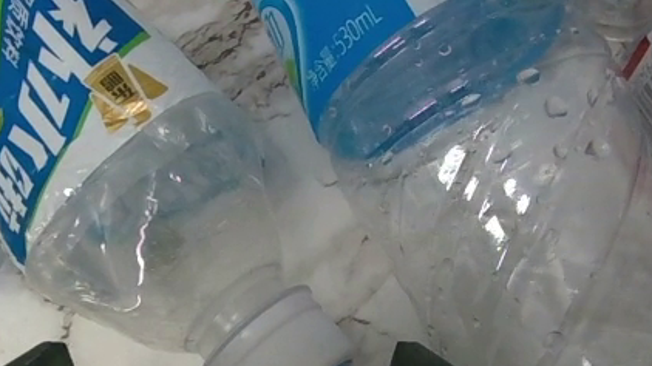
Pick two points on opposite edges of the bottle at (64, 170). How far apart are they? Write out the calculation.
Physical span ≈ 5.7 cm
Edges: (0, 236), (180, 51)
Apparent span = √((180 − 0)² + (236 − 51)²) = 258 px
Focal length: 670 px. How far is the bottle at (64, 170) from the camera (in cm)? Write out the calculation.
Depth = focal length × physical span / apparent span = 670 × 5.7 / 258 = 14.8 cm
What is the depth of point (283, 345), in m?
0.143
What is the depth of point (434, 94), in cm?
14.0
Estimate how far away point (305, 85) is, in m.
0.144
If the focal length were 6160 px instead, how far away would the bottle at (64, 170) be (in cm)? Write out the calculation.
Depth = focal length × physical span / apparent span = 6160 × 5.7 / 258 = 136.1 cm
